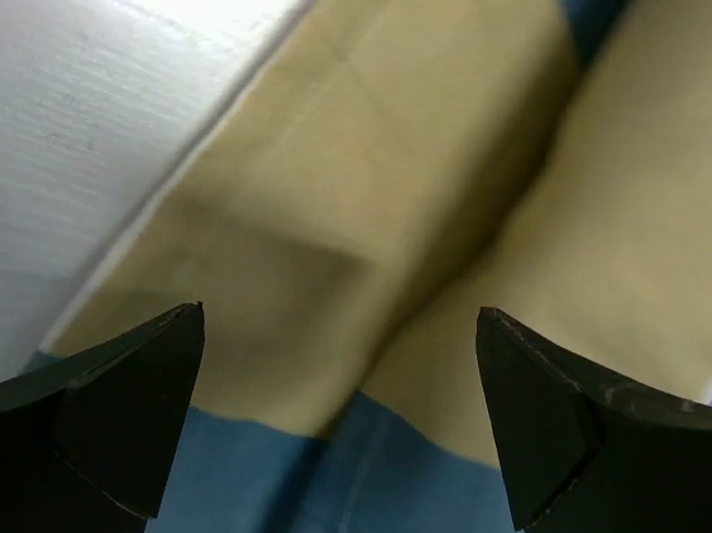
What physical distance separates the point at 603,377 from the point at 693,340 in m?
0.120

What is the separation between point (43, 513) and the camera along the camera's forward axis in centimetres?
7.7

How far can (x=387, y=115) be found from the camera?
6.23 inches

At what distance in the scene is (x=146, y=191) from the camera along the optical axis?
0.440ft

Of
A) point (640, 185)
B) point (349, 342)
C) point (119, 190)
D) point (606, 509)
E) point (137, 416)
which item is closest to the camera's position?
point (606, 509)

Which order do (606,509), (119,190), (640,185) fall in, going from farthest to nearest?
1. (640,185)
2. (119,190)
3. (606,509)

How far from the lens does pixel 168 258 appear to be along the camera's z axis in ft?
0.482

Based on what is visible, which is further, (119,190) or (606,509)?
(119,190)

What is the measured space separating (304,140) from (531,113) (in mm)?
92

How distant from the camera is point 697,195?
0.169 meters

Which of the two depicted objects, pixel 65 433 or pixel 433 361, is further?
pixel 433 361

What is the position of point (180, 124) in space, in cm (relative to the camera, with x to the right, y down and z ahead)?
(-4.6, -3.7, 13.0)

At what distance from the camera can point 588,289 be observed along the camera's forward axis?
174mm

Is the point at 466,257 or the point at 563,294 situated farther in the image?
the point at 466,257

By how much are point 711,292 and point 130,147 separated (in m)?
0.198

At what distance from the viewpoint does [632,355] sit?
17.7 centimetres

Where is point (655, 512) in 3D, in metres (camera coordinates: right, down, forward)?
(0.038, 0.031, 0.062)

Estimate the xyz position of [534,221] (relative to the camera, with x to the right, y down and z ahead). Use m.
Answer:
(0.066, -0.017, 0.184)

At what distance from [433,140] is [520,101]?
1.52 inches

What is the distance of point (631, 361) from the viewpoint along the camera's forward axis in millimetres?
178

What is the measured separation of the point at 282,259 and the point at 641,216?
0.125 metres

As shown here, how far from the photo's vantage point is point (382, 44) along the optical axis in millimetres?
146
